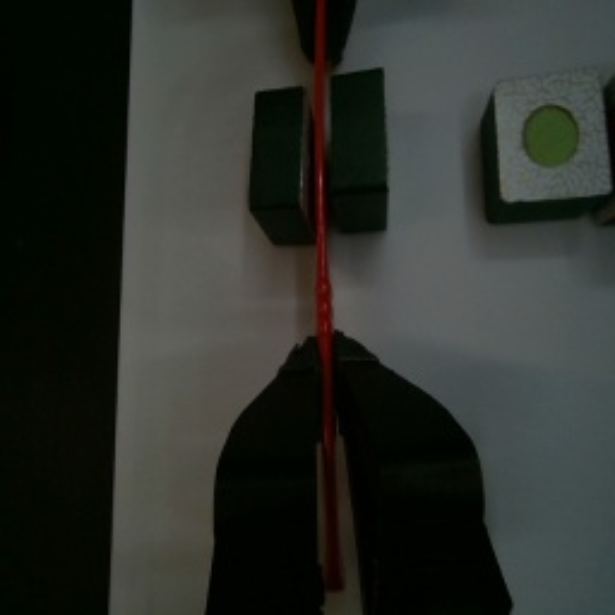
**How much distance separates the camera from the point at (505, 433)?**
5in

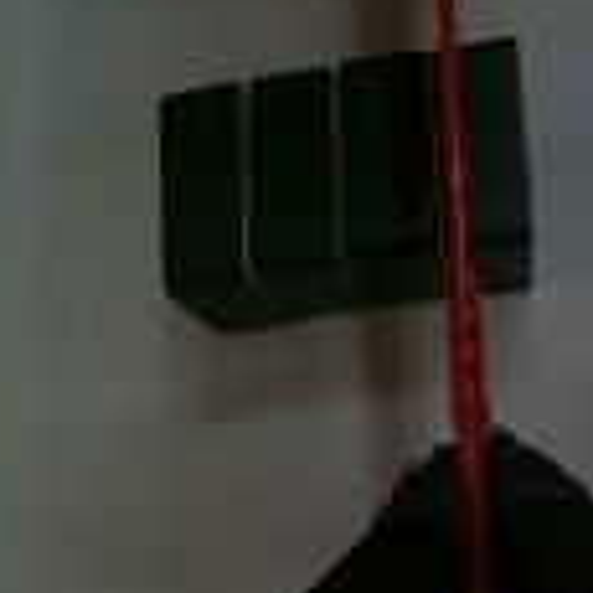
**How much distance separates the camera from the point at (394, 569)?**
4in

